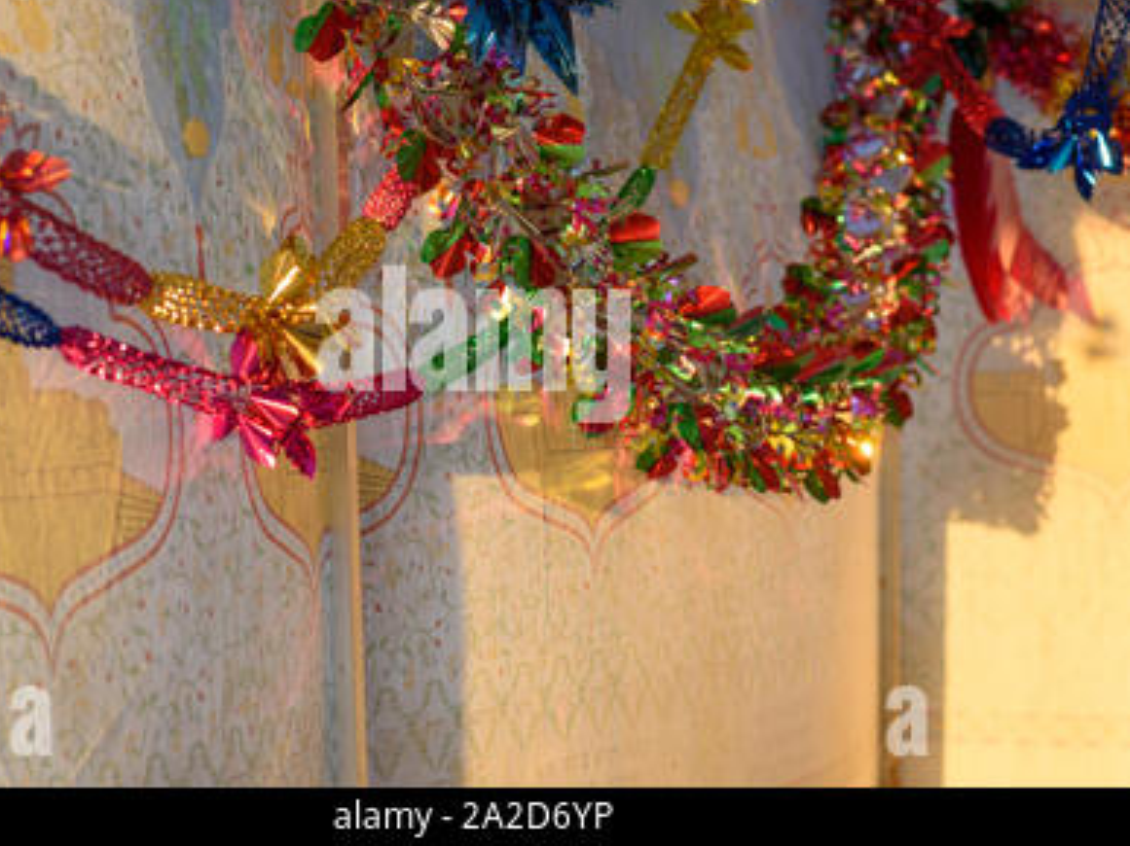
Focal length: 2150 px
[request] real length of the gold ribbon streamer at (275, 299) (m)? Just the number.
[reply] 0.33
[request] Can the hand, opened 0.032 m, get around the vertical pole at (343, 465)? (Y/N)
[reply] N
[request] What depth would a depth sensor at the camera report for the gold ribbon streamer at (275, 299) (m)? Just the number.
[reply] 3.02
